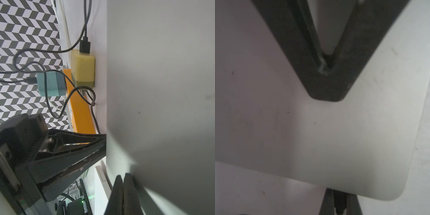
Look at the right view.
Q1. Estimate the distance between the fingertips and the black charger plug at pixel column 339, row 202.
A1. 9 mm.

